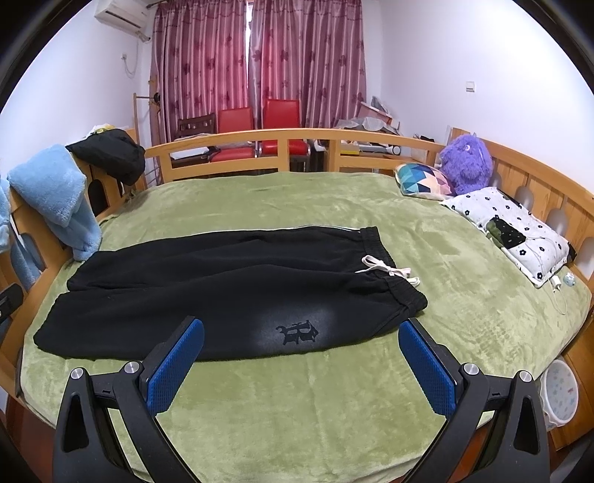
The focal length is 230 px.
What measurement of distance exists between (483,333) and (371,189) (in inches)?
32.49

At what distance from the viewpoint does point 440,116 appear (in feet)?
4.172

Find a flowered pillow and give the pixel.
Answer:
(538, 234)

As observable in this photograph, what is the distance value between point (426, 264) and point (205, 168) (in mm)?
1112

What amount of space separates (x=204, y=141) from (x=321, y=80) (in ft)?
5.721

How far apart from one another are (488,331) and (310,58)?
2654 millimetres

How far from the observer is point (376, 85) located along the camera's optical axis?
6.659ft

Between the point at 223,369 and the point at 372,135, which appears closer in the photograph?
the point at 223,369

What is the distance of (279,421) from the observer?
26.1cm

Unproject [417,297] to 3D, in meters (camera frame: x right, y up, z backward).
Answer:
(0.233, -0.089, -0.418)

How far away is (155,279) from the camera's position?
0.468 meters

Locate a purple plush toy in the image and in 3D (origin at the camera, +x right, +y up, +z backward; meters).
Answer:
(465, 163), at (0.897, 0.493, -0.948)

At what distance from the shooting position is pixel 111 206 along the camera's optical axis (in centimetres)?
84.0

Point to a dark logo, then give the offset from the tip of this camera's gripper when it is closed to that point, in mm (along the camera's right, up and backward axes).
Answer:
(297, 331), offset (-9, -98, -254)

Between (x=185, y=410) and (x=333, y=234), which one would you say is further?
(x=333, y=234)

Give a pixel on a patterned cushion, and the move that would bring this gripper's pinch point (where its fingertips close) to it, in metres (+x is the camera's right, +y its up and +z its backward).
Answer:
(423, 180), offset (0.613, 0.404, -0.869)

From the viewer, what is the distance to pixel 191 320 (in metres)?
0.101

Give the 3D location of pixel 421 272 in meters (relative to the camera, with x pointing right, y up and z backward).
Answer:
(0.311, -0.047, -0.538)

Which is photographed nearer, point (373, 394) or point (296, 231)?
point (373, 394)

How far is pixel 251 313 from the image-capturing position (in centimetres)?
41.1

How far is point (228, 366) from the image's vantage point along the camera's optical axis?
1.086 feet
